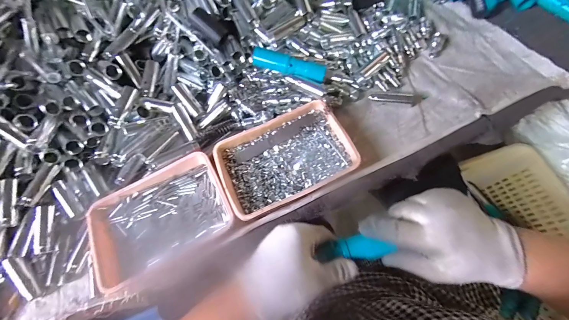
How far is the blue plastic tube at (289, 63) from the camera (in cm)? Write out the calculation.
Edges: (252, 54), (325, 75)
Physical size ≈ 12.8 cm
Apparent size = √((325 - 252)² + (75 - 54)²) = 76 px
Focal length ≈ 260 px
Distance = focal length · physical size / apparent size = 260 · 12.8 / 76 = 43.8 cm
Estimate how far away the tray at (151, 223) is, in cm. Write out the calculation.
Edges: (91, 259), (224, 192)
Physical size ≈ 22.3 cm
Apparent size = √((224 - 91)² + (259 - 192)²) = 149 px
Distance = focal length · physical size / apparent size = 260 · 22.3 / 149 = 38.9 cm
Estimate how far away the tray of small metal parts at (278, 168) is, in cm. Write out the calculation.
Edges: (223, 188), (348, 134)
Physical size ≈ 21.5 cm
Apparent size = √((348 - 223)² + (188 - 134)²) = 136 px
Distance = focal length · physical size / apparent size = 260 · 21.5 / 136 = 41.1 cm
